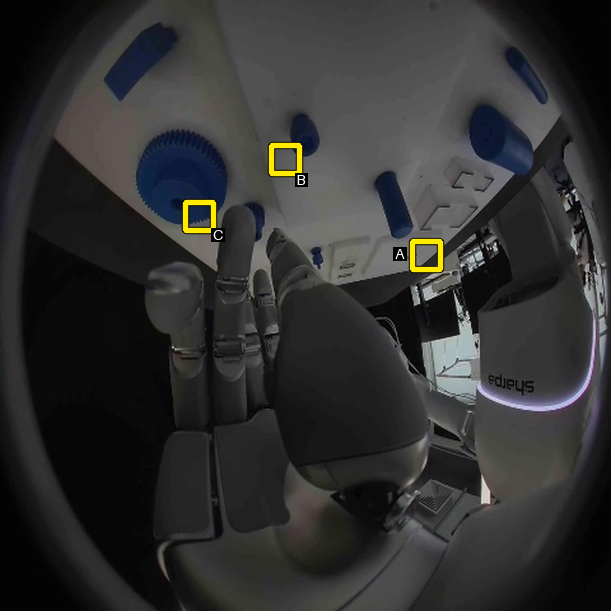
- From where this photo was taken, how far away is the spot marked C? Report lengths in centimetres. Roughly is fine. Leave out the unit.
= 10
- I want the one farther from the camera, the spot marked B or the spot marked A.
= spot marked A
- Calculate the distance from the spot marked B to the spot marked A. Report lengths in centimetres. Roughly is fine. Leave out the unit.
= 31
